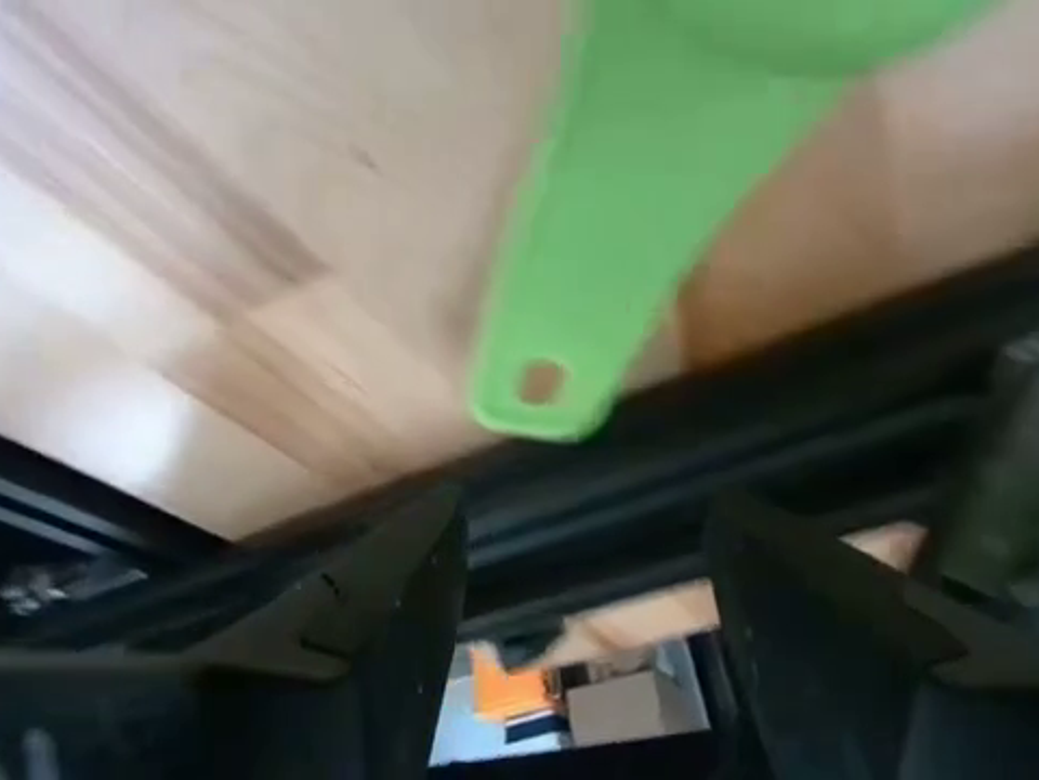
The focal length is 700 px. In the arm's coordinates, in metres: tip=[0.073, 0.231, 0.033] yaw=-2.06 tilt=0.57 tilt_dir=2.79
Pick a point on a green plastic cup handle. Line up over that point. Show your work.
Green plastic cup handle: pixel (646, 219)
Going straight down, the gripper lands at: (562, 337)
Gap right in the picture ≈ 0.014 m
Gap up in the picture ≈ 0.023 m
Picture right, in the arm's axes = (cos(yaw), sin(yaw)) = (cos(-2.06), sin(-2.06)) = (-0.470, -0.883)
Picture up, in the arm's axes = (-sin(yaw), cos(yaw)) = (0.883, -0.470)
Move = gap right × picture right + gap up × picture up = 0.014 × (-0.470, -0.883) + 0.023 × (0.883, -0.470) = (0.014, -0.023) m
New position = tip + move = (0.073, 0.231) + (0.014, -0.023) = (0.087, 0.208) m
Length of the move = √(0.014² + (-0.023)²) = 0.027 m
Lined up before moving (within 0.02 m)? 0.027 ≥ 0.02, so no
